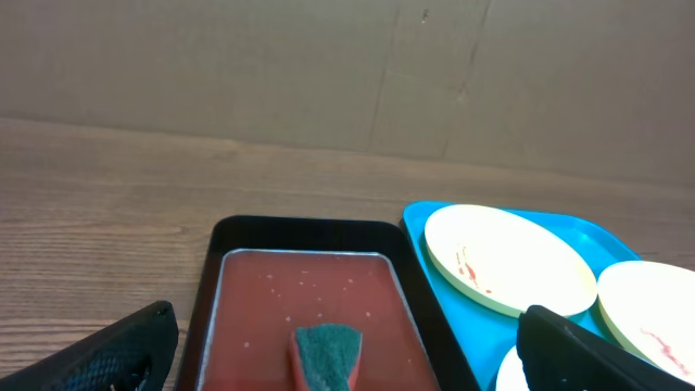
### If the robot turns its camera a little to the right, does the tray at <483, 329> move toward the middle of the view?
yes

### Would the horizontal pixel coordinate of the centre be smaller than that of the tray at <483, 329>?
yes

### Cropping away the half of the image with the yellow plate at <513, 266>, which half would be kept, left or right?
left

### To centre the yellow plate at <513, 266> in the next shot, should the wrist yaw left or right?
right

